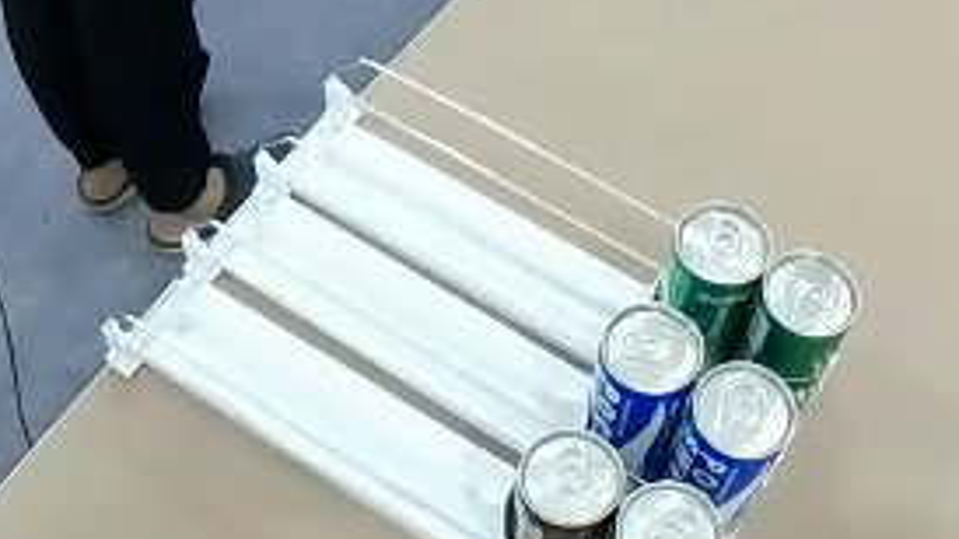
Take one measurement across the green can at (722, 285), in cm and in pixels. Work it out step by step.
Actual size ~ 4.9 cm
Endpoints: (668, 270), (759, 296)
Size in the image = sqrt((759 - 668)**2 + (296 - 270)**2) = 95 px
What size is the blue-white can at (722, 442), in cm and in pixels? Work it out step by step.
Actual size ~ 6.9 cm
Endpoints: (695, 485), (770, 372)
Size in the image = sqrt((770 - 695)**2 + (485 - 372)**2) = 136 px
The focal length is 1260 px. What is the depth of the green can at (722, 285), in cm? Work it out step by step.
Depth = focal length * actual size / size in the image = 1260 * 4.9 / 95 = 65.0 cm
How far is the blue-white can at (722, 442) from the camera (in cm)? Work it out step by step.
Depth = focal length * actual size / size in the image = 1260 * 6.9 / 136 = 63.9 cm
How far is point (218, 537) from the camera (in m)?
0.716
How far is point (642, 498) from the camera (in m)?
0.601
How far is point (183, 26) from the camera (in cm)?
147.4
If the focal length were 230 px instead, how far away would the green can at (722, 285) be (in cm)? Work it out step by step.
Depth = focal length * actual size / size in the image = 230 * 4.9 / 95 = 11.9 cm
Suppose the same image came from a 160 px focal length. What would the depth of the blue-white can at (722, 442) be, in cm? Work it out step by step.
Depth = focal length * actual size / size in the image = 160 * 6.9 / 136 = 8.1 cm
